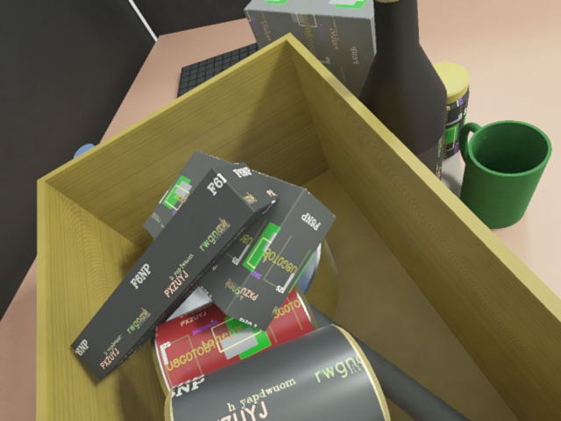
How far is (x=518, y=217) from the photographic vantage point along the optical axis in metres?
0.408

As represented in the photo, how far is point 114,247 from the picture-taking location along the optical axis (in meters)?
0.431

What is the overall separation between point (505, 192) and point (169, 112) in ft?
1.139

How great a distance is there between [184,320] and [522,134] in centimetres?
37.3

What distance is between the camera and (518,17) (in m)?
0.587

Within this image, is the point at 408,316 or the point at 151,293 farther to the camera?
the point at 408,316

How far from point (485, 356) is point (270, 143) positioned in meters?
0.317

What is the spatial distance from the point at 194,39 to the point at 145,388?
79.1 cm

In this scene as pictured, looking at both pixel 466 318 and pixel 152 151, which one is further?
pixel 152 151

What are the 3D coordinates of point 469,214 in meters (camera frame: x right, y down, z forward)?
(0.111, 0.002, 0.215)

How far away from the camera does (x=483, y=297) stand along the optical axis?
0.814 ft

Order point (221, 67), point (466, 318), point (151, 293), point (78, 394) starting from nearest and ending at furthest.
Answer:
point (151, 293) → point (78, 394) → point (466, 318) → point (221, 67)

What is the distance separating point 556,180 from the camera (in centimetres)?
43.2

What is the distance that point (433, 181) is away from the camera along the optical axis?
23.4 centimetres

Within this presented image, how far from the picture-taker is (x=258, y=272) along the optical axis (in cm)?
22.9

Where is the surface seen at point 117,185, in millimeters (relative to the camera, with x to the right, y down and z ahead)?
(-184, -28, 409)

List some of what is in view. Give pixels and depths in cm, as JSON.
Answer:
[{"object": "mug", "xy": [504, 156], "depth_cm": 41.3}, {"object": "box", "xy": [174, 265], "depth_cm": 22.9}]

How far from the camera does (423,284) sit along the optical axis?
38.3cm
